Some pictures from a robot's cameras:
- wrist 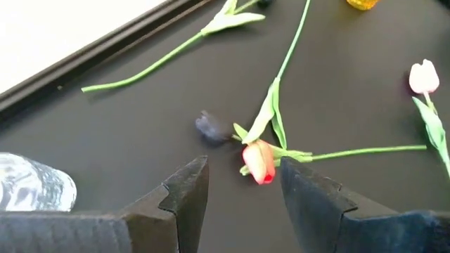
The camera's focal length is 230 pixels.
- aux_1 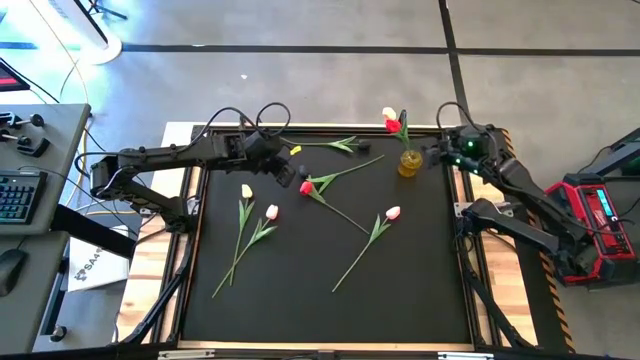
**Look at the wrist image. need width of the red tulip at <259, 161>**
3 centimeters

